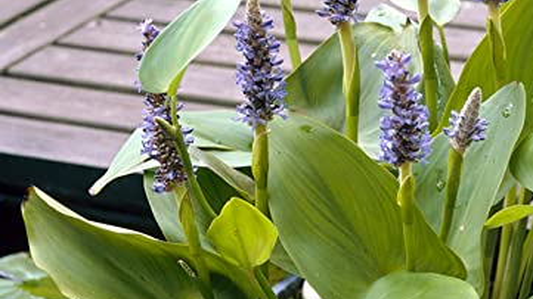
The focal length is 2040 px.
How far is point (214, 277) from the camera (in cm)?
143.5
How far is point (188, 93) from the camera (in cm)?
209.3
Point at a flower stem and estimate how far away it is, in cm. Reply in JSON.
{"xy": [427, 58], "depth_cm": 148.3}
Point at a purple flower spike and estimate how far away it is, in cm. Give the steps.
Pixel: (157, 134)
Opposite edges: (143, 21), (169, 190)
Size in pixels = √((169 - 143)² + (190 - 21)²) = 171 px
Physical size ≈ 11.3 cm
Distance = focal length · physical size / size in pixels = 2040 · 11.3 / 171 = 134.8 cm
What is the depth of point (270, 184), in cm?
139.3
